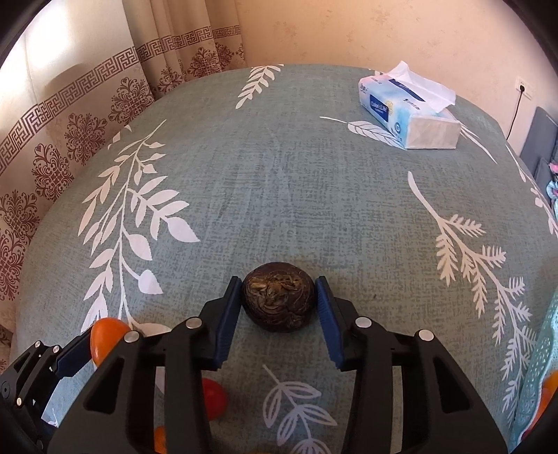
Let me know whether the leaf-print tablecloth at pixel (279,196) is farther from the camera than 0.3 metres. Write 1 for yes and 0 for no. 0
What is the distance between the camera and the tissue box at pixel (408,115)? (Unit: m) 0.162
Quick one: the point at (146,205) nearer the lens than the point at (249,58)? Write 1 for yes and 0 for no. 1
